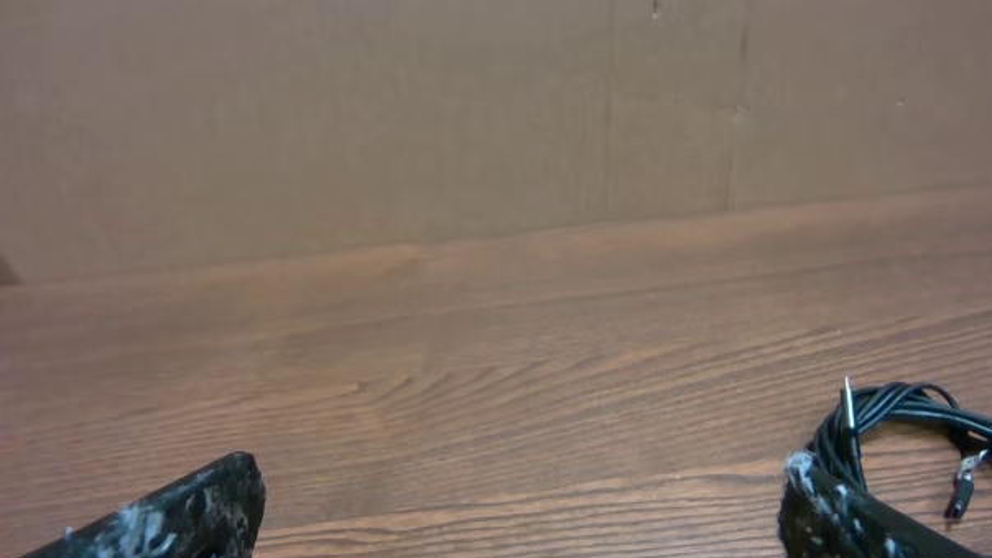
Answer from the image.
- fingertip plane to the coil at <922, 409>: 0.182 m.
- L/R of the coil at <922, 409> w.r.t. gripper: Right.
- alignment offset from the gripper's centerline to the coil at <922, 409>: Right: 0.234 m; down: 0.125 m.
